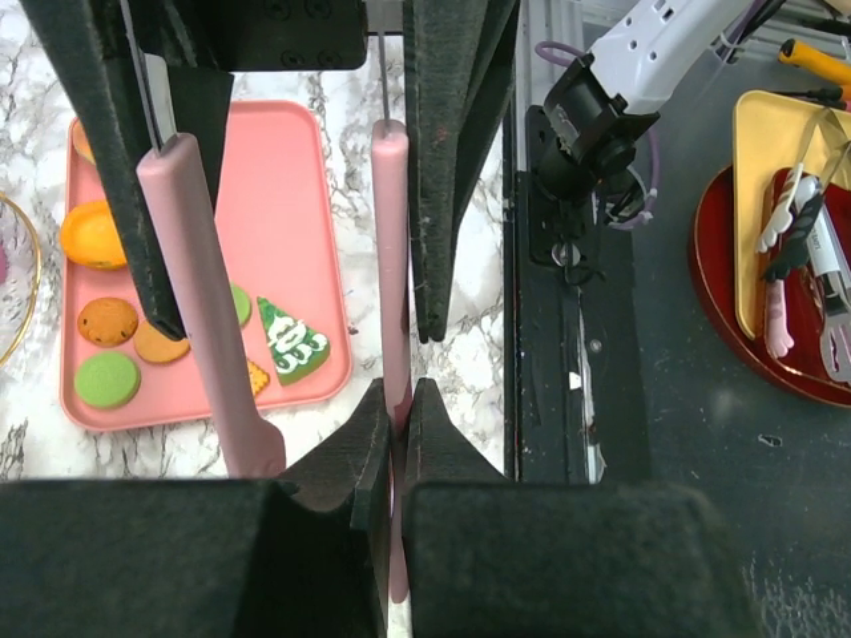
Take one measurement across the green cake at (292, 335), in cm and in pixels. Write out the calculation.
Physical span ~ 3.7 cm
Endpoints: (267, 343), (313, 329)
Span in pixels = sqrt((313 - 267)**2 + (343 - 329)**2) = 48 px
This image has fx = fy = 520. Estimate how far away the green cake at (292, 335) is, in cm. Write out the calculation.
Depth = focal length * physical span / span in pixels = 520 * 3.7 / 48 = 40.1 cm
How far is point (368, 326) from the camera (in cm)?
46.8
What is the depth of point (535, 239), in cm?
52.8
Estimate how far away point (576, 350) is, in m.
0.50
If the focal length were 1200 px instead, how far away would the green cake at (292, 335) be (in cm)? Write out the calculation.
Depth = focal length * physical span / span in pixels = 1200 * 3.7 / 48 = 92.5 cm
